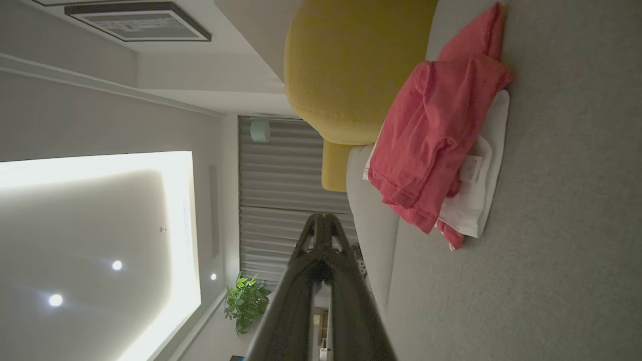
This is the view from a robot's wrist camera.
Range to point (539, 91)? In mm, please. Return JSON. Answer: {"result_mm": 151}
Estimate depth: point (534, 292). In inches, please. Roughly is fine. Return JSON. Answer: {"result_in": 6}
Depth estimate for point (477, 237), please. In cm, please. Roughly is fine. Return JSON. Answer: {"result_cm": 21}
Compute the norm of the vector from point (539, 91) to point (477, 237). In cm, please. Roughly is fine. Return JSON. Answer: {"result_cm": 11}
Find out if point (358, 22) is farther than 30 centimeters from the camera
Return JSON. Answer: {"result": true}
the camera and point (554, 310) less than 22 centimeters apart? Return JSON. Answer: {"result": true}
